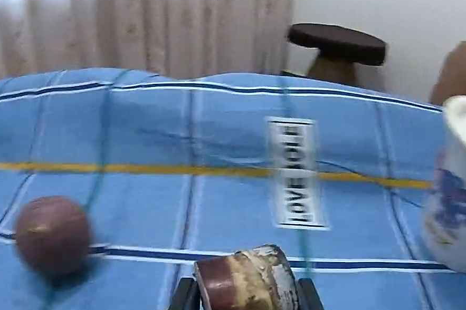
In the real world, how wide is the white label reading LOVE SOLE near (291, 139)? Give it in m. 0.032 metres
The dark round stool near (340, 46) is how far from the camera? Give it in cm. 158.9 centimetres
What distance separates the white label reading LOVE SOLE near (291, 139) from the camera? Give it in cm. 24.4 centimetres
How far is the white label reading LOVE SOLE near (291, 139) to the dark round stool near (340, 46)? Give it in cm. 165.6 centimetres
